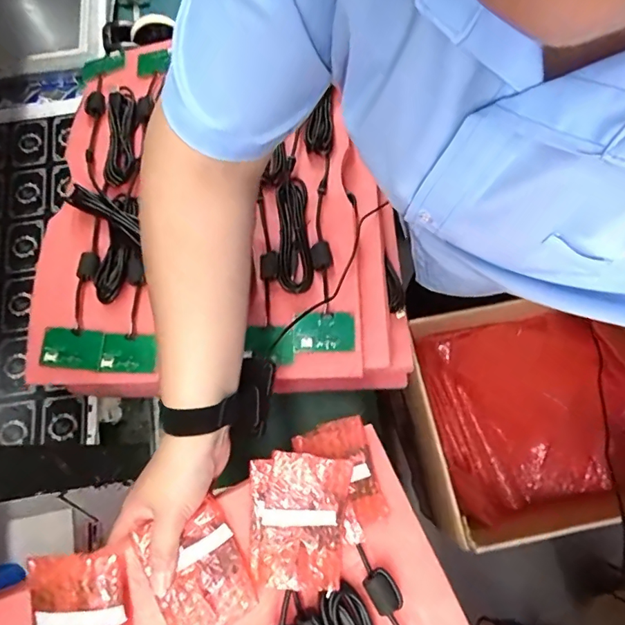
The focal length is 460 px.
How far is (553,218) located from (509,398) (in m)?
0.571

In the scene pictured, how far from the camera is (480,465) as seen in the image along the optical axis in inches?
27.22

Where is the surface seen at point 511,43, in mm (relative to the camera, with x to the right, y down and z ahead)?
(80, -108, 185)

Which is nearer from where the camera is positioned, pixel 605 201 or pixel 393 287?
pixel 605 201

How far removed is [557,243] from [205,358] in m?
0.251

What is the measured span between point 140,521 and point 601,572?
3.835 feet

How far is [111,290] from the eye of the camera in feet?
1.755

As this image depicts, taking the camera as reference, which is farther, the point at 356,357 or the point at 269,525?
the point at 356,357

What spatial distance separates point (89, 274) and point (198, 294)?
265mm

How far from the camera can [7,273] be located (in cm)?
69.6

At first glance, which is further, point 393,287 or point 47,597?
point 393,287

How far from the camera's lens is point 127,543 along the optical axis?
0.375 m

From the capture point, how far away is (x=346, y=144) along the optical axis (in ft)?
1.946

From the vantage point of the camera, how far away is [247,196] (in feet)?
1.169

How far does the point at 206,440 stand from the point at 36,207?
574 millimetres

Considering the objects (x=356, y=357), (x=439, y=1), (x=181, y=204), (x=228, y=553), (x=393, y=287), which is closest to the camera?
(x=439, y=1)

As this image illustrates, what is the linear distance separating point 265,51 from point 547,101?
158 mm

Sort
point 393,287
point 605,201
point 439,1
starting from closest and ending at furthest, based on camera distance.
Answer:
point 439,1 < point 605,201 < point 393,287

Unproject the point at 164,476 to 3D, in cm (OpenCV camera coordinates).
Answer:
(-12.0, 13.3, 37.4)

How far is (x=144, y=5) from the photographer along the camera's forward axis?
0.876 metres

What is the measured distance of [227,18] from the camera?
0.253m

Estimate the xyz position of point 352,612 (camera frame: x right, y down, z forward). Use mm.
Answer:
(34, 258, 395)

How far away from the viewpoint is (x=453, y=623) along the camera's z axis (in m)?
0.397
